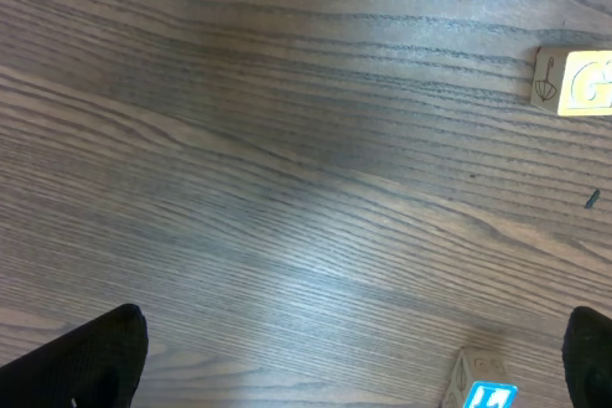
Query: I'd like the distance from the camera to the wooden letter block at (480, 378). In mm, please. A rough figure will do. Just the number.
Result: 266
